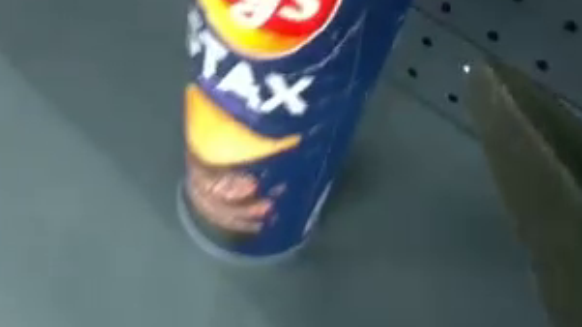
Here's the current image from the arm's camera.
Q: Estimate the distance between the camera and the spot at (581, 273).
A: About 100 mm.
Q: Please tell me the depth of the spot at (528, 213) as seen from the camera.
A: About 114 mm from the camera.
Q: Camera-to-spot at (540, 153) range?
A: About 109 mm from the camera.
